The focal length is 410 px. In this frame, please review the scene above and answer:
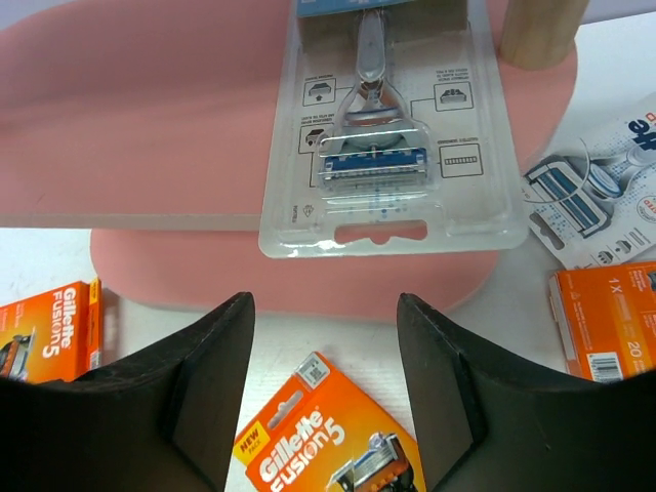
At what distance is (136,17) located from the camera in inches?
10.12

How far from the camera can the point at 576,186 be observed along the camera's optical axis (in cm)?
33.1

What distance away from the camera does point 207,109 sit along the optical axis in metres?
0.209

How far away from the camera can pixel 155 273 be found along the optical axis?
37.0 centimetres

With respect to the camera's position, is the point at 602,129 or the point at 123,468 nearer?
the point at 123,468

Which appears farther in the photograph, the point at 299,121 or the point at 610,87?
the point at 610,87

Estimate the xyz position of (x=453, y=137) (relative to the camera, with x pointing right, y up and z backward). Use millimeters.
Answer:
(53, 44, -167)

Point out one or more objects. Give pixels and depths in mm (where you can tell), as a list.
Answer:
- shelf (154, 103): 220 mm
- clear blister pack (390, 133)

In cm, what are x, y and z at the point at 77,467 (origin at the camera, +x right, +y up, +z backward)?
(-3.3, -2.9, -5.2)

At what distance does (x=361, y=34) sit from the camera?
0.180 m

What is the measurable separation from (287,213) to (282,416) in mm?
193

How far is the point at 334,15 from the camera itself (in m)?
0.197

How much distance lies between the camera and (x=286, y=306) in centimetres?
33.0

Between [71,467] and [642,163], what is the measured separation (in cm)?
41.1

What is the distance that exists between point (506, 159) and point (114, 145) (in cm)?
19.2

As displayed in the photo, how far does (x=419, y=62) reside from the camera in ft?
0.612

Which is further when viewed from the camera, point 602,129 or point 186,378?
point 602,129

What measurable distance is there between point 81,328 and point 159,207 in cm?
25.2
